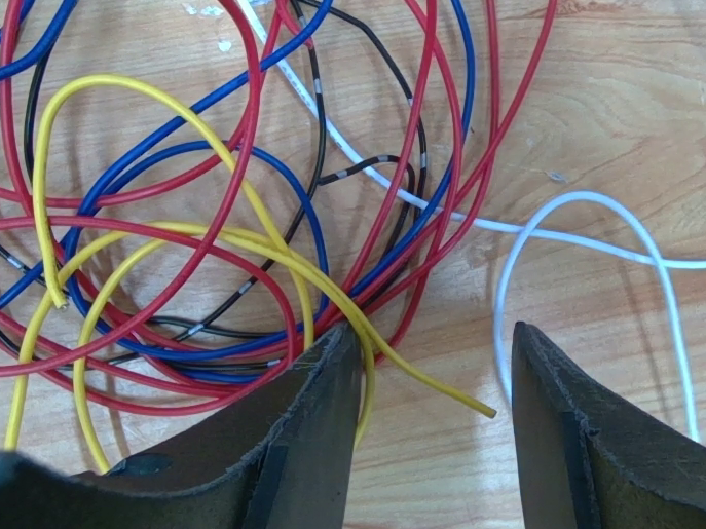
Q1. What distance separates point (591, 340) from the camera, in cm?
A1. 16.2 centimeters.

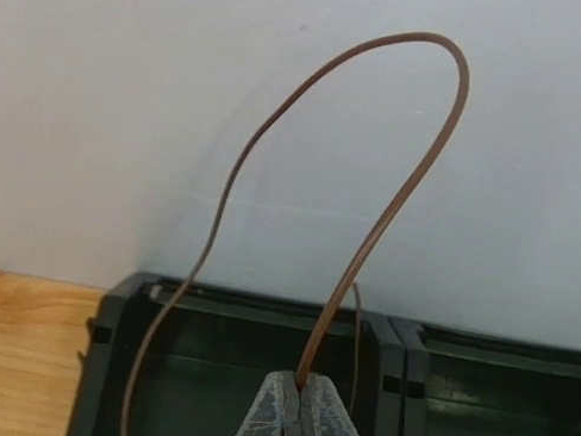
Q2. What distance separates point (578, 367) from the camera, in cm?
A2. 35.2 centimeters.

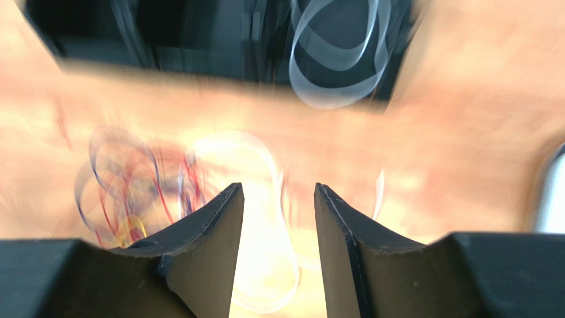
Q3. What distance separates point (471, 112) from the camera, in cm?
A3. 25.2 centimeters.

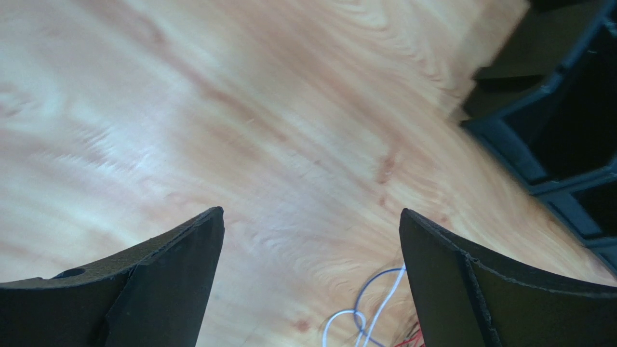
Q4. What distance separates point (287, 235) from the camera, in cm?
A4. 27.3 centimeters.

